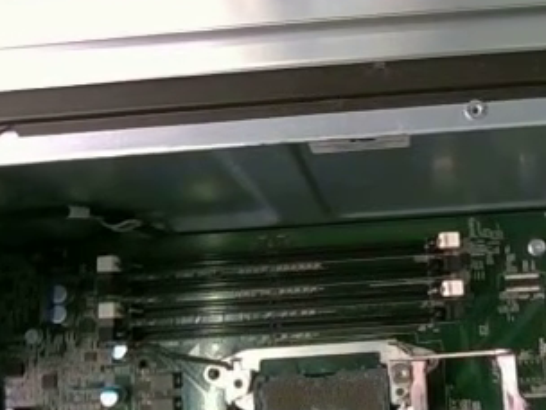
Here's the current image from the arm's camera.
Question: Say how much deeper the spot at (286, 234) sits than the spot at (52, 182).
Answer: roughly 2.9 inches

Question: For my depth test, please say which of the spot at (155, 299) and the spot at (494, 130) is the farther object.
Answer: the spot at (155, 299)

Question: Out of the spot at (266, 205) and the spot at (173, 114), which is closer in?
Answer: the spot at (173, 114)

